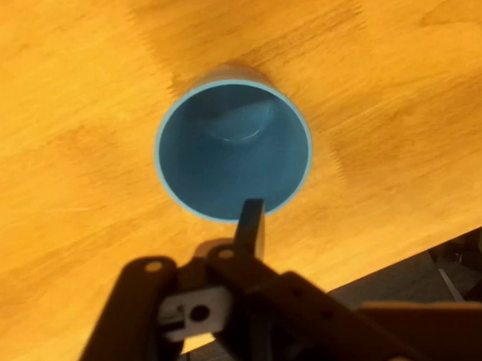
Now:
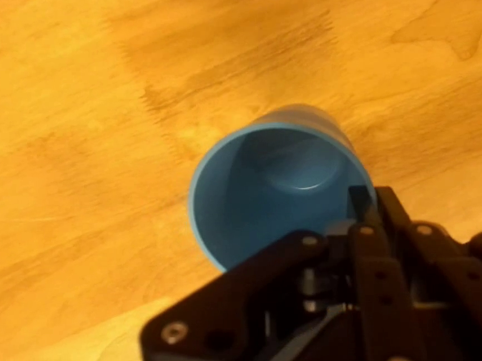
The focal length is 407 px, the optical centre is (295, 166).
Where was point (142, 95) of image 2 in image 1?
[170, 86]
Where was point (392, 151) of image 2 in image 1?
[419, 135]
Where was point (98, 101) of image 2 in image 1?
[126, 93]
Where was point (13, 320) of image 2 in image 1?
[51, 304]
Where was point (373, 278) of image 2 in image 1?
on the gripper
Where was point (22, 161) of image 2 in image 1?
[53, 153]
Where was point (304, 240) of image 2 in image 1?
on the gripper
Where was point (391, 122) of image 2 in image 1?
[419, 106]
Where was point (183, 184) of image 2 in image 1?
hidden
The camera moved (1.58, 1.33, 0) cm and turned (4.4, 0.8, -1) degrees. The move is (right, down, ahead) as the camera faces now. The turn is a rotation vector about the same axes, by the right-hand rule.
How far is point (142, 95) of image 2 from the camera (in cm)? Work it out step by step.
In image 1: (170, 86)
Lens distortion: small
Without the rotation = (170, 86) rotated by (-4.4, -0.8, 1) degrees = (166, 116)
Parallax in x = 166 - 142 = 24 px
Pixels from centre = 166 - 295 = -129 px
Depth = (focal length · move right - pixels from centre · move ahead) / parallax = (407 · 1.58 - (-129) · 0) / 24 = (643.06 - 0) / 24 = 643.06 / 24 = 26.8 cm
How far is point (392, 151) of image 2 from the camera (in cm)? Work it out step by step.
In image 1: (419, 135)
Lens distortion: small
Without the rotation = (419, 135) rotated by (-4.4, -0.8, 1) degrees = (413, 168)
Parallax in x = 413 - 392 = 21 px
Pixels from centre = 413 - 295 = 118 px
Depth = (focal length · move right - pixels from centre · move ahead) / parallax = (407 · 1.58 - 118 · 0) / 21 = (643.06 - 0) / 21 = 643.06 / 21 = 30.6 cm
